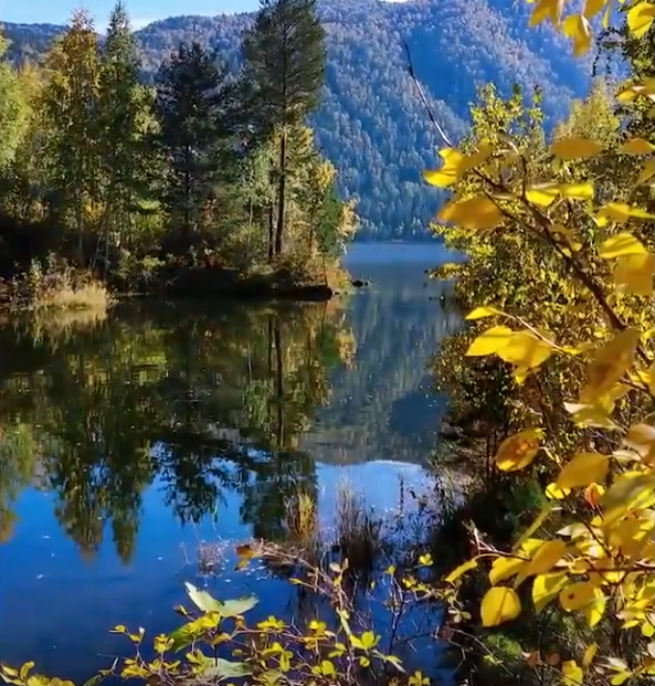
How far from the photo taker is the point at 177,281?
2277 cm

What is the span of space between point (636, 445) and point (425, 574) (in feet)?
15.1

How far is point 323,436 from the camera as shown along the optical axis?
8352mm

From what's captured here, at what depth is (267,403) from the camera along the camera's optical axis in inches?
385

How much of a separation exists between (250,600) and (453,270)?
15.0 ft

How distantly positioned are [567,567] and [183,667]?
3.29m

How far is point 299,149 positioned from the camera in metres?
25.4

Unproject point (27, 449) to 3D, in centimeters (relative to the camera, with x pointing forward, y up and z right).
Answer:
(769, -91, -257)

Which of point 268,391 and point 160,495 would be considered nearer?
point 160,495

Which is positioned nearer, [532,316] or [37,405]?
[532,316]

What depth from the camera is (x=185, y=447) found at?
312 inches

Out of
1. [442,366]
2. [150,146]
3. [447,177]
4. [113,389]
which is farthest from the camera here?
[150,146]

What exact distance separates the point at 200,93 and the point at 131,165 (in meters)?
3.55

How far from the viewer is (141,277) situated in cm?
2233

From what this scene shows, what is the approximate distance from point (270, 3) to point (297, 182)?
5.11 m

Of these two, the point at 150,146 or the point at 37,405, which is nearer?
the point at 37,405

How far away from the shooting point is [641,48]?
18.6ft

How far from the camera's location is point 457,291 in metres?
5.80

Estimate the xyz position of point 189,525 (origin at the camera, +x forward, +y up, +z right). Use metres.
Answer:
(5.96, -1.21, -0.91)

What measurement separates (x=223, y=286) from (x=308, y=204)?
3.92m

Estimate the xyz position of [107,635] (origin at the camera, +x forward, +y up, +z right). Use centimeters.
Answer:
(431, -140, -105)

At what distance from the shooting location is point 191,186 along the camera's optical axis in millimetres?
23953

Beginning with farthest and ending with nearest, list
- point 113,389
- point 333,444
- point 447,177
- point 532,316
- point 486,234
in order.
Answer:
point 113,389
point 333,444
point 486,234
point 532,316
point 447,177
